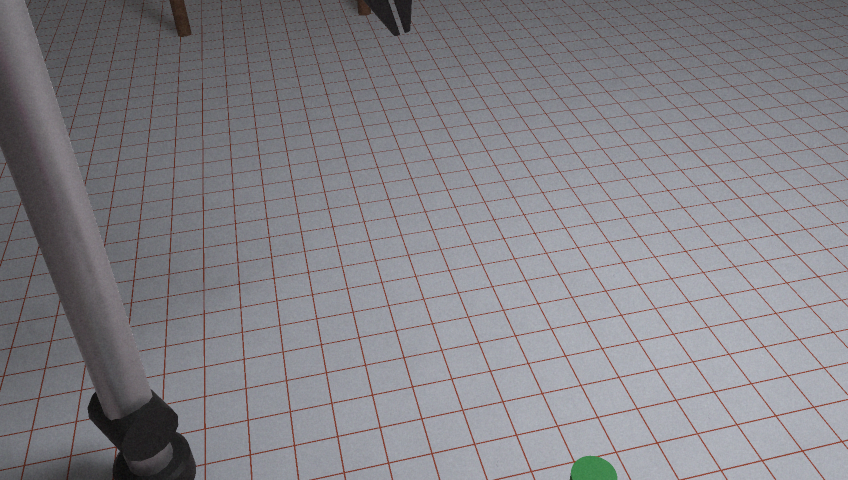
Checking: how far is the point at column 413, row 410 from my camera right now? (Unit: cm) Digits only.
76.5

Checking: how far is the point at column 682, row 202 from my camera right now? (Unit: cm) Digits only.
103.6

Checking: how far is the point at column 122, row 398 from my camera right now? (Unit: cm) Digits only.
60.9

Checking: how far is the point at column 157, row 305 from my camera right now? (Unit: cm) Digits only.
90.0

Checking: how far is the point at column 186, row 456 from my camera right now? (Unit: cm) Digits only.
69.0

